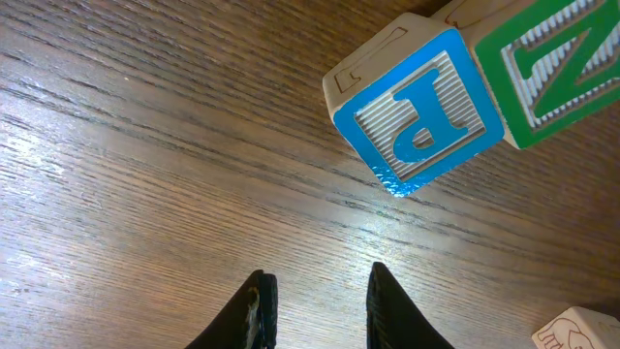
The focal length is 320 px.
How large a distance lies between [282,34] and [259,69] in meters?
0.012

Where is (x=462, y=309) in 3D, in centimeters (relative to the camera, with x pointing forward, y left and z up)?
(15.5, -7.6, -6.7)

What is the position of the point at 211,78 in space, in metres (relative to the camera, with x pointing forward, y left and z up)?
(0.093, 0.029, 0.029)

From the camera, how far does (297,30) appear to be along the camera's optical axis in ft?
0.285

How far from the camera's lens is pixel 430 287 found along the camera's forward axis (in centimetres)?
14.5

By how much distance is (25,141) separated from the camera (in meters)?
0.102

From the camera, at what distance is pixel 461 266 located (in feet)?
0.454

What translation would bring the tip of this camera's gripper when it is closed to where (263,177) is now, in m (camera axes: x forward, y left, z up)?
(0.016, 0.015, 0.033)

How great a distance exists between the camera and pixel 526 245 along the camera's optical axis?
0.435ft

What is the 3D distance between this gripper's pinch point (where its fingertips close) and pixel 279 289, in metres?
0.053

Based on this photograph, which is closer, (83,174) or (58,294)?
(83,174)

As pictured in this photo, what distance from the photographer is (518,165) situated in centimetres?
11.2

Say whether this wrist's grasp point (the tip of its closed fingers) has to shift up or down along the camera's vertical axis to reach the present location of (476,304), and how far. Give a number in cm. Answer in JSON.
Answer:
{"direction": "down", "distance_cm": 3.0}

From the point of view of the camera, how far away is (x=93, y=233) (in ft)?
0.404

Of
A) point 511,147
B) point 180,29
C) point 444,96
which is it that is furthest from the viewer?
point 511,147

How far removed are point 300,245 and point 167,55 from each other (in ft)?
0.273

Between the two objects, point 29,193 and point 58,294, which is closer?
point 29,193

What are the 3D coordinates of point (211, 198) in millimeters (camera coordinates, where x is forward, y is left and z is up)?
(116, 36, -9)

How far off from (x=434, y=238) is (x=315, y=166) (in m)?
0.061

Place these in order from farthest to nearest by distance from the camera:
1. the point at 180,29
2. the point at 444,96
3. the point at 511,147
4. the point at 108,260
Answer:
the point at 108,260, the point at 511,147, the point at 180,29, the point at 444,96

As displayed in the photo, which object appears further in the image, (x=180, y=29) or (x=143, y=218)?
(x=143, y=218)

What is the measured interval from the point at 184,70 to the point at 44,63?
0.130 feet

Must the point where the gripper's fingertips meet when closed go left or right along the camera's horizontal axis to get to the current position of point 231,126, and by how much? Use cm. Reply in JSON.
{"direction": "left", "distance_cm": 2.4}

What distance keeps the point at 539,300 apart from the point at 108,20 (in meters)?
0.208

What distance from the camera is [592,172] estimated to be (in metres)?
0.114

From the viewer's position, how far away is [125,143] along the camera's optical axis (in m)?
0.103

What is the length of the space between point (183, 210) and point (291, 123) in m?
0.054
